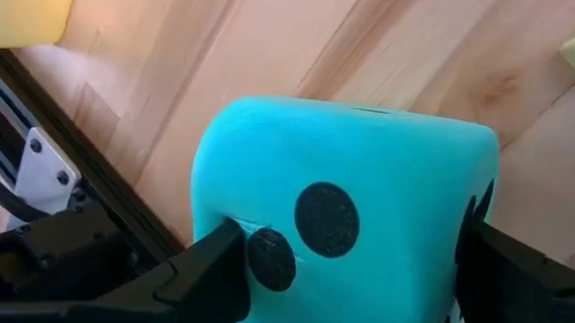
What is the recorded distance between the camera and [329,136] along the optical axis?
79mm

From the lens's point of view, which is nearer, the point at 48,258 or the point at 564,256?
the point at 564,256

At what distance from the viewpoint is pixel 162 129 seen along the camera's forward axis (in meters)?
0.22

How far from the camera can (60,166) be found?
0.23 m

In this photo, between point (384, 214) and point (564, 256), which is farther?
point (564, 256)

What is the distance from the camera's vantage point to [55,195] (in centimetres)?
24.0

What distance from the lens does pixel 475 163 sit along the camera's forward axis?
3.06 inches

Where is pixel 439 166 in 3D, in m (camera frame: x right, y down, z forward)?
(0.033, 0.001, 0.073)

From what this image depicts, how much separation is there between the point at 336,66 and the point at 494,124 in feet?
0.23

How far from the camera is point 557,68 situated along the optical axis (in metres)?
0.12

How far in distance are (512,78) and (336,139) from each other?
3.54 inches

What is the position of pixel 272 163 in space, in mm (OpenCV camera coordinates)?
(-3, 0, 86)

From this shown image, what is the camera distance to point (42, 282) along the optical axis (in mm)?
177

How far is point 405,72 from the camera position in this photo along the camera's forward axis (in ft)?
0.47

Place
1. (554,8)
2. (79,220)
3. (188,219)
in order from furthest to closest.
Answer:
(188,219) > (79,220) > (554,8)

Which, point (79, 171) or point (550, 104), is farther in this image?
point (79, 171)

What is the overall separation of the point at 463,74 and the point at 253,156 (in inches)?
3.71

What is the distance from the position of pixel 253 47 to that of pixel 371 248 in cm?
12.9

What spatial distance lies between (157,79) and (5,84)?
126 mm

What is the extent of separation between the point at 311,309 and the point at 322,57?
111 millimetres

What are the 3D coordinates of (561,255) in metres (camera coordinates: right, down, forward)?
(0.106, 0.036, 0.127)

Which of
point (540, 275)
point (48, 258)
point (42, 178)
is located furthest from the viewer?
point (42, 178)

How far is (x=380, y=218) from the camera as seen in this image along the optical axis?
74 mm
